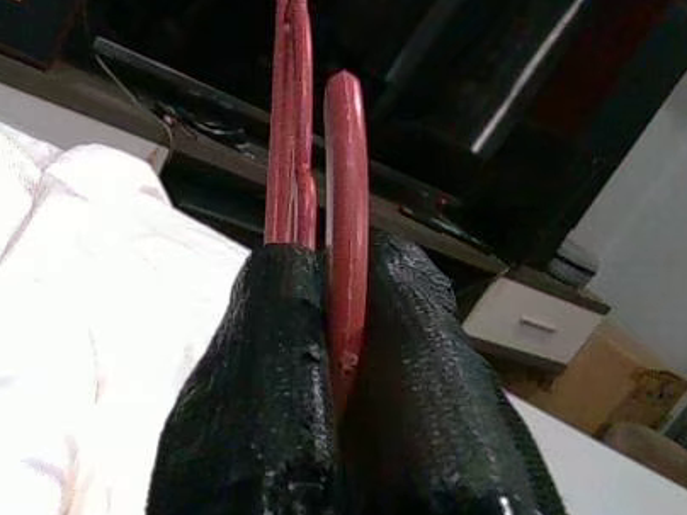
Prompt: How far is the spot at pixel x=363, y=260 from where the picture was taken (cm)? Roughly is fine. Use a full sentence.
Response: Measured from the camera, the spot at pixel x=363, y=260 is 8 centimetres away.

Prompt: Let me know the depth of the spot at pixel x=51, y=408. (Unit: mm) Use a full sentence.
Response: From the viewpoint of this photo, the spot at pixel x=51, y=408 is 266 millimetres away.

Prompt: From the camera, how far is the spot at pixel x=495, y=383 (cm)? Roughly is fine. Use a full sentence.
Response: From the viewpoint of this photo, the spot at pixel x=495, y=383 is 7 centimetres away.

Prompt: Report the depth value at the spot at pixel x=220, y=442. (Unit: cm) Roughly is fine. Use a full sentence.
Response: Seen from the camera, the spot at pixel x=220, y=442 lies at a depth of 6 centimetres.

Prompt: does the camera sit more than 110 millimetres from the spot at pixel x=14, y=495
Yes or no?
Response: Yes

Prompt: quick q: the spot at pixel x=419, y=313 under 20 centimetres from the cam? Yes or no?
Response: Yes

